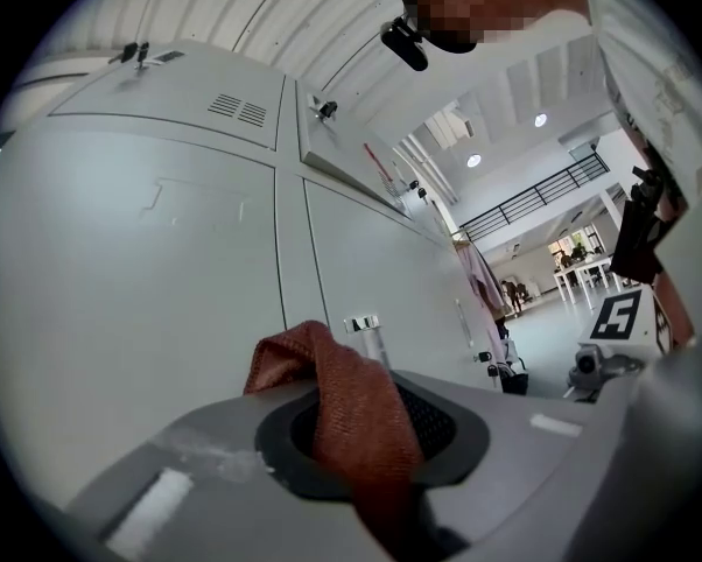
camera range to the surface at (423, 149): 3.59 m
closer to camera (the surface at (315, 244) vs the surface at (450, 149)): the surface at (315, 244)
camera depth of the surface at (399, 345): 0.16 m
